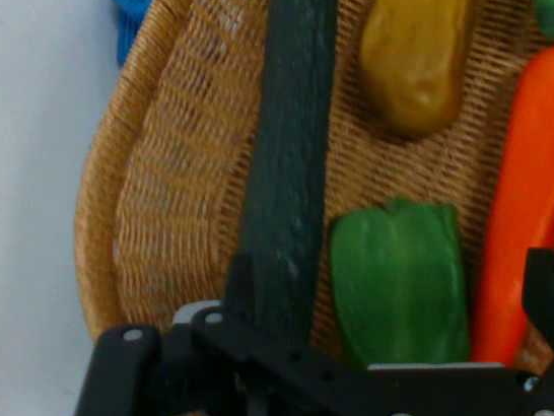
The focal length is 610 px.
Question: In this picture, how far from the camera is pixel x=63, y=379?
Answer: 511 millimeters.

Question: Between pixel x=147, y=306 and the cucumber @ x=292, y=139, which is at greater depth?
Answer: Pixel x=147, y=306.

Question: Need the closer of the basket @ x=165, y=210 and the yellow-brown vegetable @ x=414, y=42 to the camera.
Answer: The yellow-brown vegetable.

